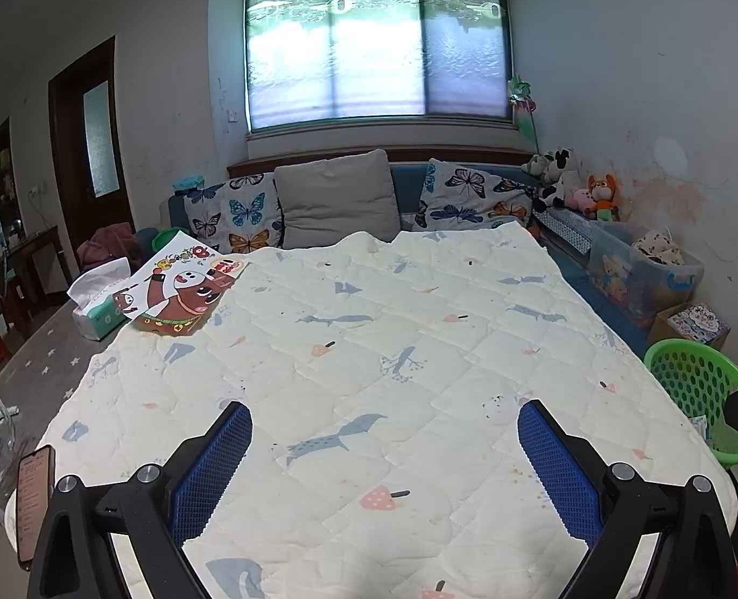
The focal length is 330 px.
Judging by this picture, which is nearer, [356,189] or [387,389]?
[387,389]

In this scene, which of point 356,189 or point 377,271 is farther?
point 356,189

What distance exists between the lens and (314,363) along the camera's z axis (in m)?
0.371

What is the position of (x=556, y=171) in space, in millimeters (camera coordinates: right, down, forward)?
(977, -685, 1452)

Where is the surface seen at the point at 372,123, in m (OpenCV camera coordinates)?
(0.013, -1.265, 2.149)

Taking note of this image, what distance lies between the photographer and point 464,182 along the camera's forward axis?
1.563 metres

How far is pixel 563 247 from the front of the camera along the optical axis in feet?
4.497

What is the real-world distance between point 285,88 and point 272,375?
2.490 metres

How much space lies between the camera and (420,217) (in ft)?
5.407

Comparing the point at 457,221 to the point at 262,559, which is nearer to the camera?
the point at 262,559

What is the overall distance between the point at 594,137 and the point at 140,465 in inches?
77.05

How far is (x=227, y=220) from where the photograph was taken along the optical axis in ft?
5.230

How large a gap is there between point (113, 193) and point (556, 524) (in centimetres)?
274.5

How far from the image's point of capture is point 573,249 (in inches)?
49.82

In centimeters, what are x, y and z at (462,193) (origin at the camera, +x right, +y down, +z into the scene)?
(46.4, -53.8, 156.3)

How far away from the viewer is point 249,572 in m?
0.163

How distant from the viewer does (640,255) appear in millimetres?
761

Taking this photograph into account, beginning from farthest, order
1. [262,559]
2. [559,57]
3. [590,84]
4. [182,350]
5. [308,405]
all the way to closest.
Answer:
[559,57]
[590,84]
[182,350]
[308,405]
[262,559]

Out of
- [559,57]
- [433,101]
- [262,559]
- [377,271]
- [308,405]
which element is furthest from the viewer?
[433,101]

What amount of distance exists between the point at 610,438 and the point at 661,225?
1212 mm

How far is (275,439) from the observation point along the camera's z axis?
0.277 metres

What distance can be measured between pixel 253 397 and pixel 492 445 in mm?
244

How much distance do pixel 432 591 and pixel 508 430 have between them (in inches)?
6.35
